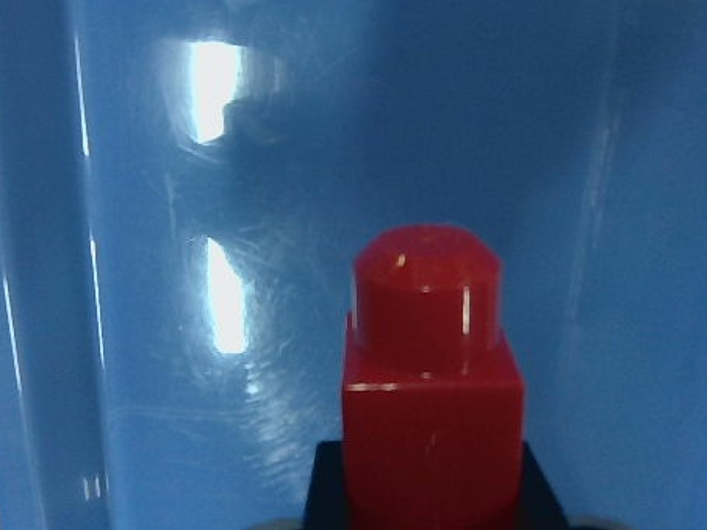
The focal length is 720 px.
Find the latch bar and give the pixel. I can't find the latch bar in this picture.
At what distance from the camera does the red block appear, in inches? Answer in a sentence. The z-distance from the camera to the red block is 5.3 in.
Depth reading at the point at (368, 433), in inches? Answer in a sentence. Relative to the camera, the point at (368, 433) sits at a depth of 5.3 in.
